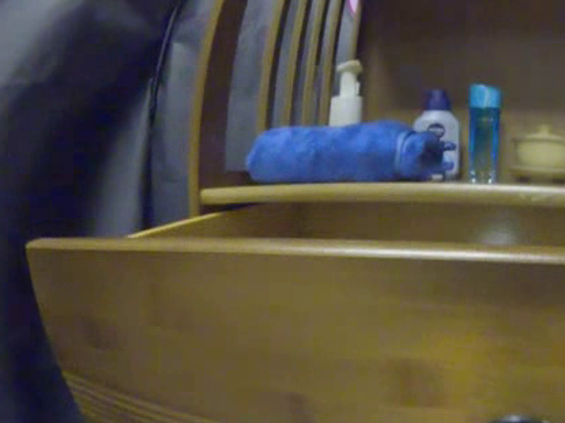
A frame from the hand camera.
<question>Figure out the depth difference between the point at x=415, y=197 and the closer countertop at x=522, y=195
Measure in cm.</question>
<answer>4.2</answer>
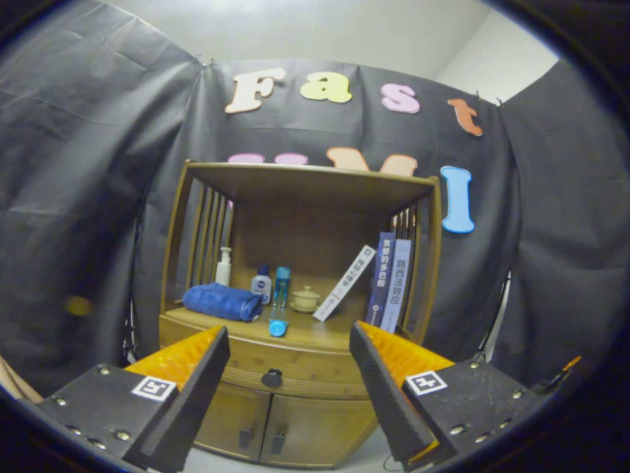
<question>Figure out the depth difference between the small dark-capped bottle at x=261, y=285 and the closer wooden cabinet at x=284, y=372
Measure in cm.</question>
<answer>32.9</answer>
